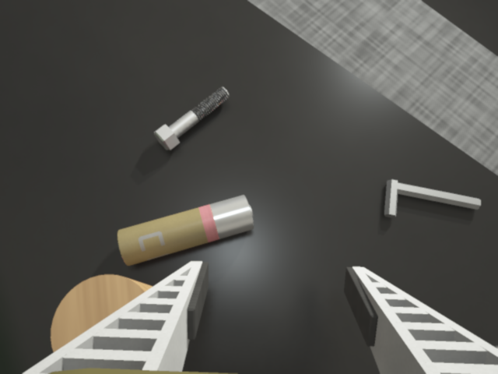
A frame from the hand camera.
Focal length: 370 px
Tell the distance of the fingers tips to the hex key at x=423, y=194. Answer in a sentence.
The hex key at x=423, y=194 sits 10.4 cm from the gripper's fingertips.
Are my finger tips less than 3 cm off from the battery at x=184, y=230?
No.
Still short of the bolt at x=190, y=119 after the jaws advance 10 cm straight ahead?
No.
how far in front of the tool tip is the spot at x=403, y=29, along the approach
Answer in a sentence.
Along the gripper's pointing direction, the spot at x=403, y=29 lies ahead of the fingertips by 12.8 cm.
What left/right and up/down correction puts the spot at x=370, y=74 dead ahead of the jaws? Answer in a sentence.
To face the spot at x=370, y=74 head-on, the hand should translate 6.3 cm to the right and 8.4 cm up.
Moving forward 6 cm along where it's aimed, does the hand stay short of the spot at x=471, y=171?
Yes.
In the robot's wrist image, does the tool tip move up or down to aim at the bolt at x=190, y=119? Answer in a sentence.
To be aimed dead at the bolt at x=190, y=119, I should move in my camera view up.
Find the gripper-frame vertical offset from the pointing axis to the spot at x=471, y=171. Answer in a sentence.
The vertical component of the spot at x=471, y=171's offset from the gripper axis, in the wrist image, is 2.9 cm up.
